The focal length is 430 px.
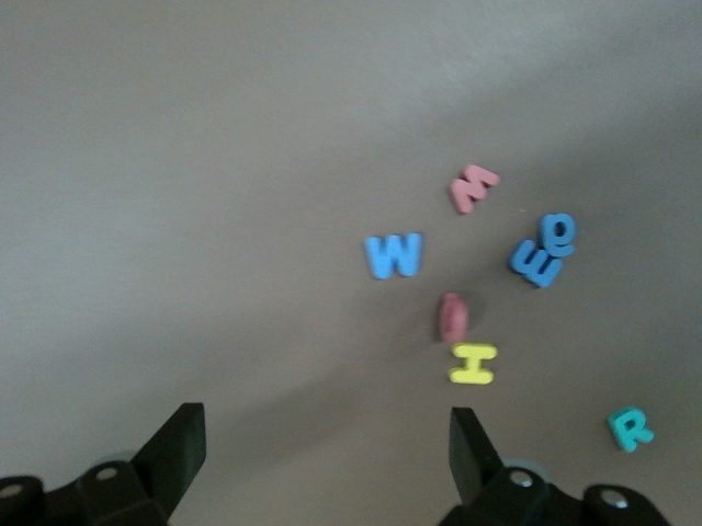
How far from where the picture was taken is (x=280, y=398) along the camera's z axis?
323 mm

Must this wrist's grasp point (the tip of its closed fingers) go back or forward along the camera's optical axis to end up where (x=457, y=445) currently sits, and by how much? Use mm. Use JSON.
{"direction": "back", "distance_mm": 26}

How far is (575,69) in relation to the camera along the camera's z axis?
1.012ft

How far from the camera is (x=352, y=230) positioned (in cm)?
31.1

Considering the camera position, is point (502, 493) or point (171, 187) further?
point (171, 187)

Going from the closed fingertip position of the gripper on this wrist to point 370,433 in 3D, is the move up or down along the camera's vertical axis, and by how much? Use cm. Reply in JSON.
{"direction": "down", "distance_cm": 6.8}

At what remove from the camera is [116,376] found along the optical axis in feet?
1.018

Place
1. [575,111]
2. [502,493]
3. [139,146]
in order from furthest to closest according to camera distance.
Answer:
[575,111] → [139,146] → [502,493]

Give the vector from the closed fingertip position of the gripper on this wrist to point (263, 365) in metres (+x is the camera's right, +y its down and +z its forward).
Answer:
(-0.058, 0.011, 0.154)

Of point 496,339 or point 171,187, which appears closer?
point 171,187

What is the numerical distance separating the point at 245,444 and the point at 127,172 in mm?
217

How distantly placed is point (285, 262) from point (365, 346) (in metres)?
0.088

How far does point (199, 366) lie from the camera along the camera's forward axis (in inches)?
12.39

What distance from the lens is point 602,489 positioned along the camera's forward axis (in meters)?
0.100

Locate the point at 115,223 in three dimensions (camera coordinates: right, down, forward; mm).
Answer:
(-167, -31, 296)

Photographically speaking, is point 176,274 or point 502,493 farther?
point 176,274

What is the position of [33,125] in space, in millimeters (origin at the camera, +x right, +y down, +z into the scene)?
(-215, -95, 283)

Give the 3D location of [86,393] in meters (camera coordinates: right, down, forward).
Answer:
(-0.198, 0.093, 0.310)

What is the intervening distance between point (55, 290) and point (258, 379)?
15.7cm

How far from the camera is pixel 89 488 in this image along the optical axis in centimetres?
10.0

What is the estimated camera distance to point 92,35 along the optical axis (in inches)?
10.95

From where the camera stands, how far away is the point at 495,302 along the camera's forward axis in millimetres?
328

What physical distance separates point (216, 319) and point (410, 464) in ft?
0.628

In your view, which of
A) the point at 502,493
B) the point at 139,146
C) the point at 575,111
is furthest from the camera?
the point at 575,111

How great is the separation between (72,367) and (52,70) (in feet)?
0.674

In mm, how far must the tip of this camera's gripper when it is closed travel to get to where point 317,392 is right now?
166

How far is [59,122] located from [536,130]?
334mm
